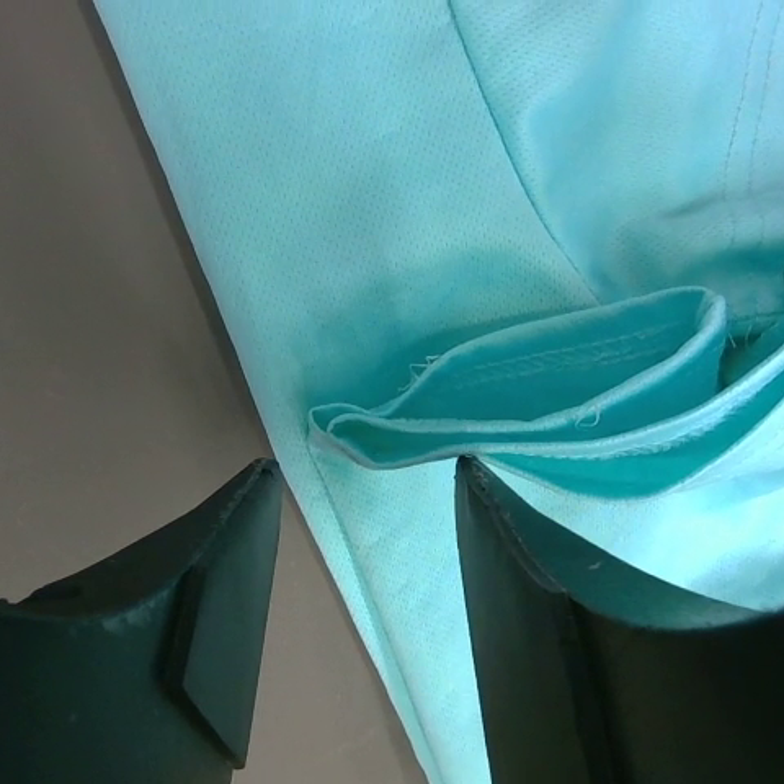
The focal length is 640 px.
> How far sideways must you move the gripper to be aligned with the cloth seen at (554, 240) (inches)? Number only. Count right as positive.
1.9
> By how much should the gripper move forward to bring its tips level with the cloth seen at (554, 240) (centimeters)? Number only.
5.3
